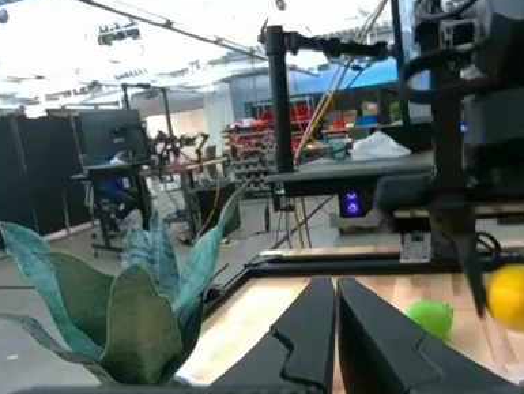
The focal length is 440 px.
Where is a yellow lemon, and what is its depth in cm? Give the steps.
Position in the image: (521, 295)
Endpoints: (521, 265), (521, 330)
Size in the image = 330 - 265 = 65 px
Actual size ≈ 4.3 cm
Distance from the camera = focal length * actual size / size in the image = 440 * 4.3 / 65 = 29.1 cm
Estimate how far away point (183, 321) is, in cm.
32.5
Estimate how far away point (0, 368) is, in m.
2.497
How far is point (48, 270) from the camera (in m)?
0.307
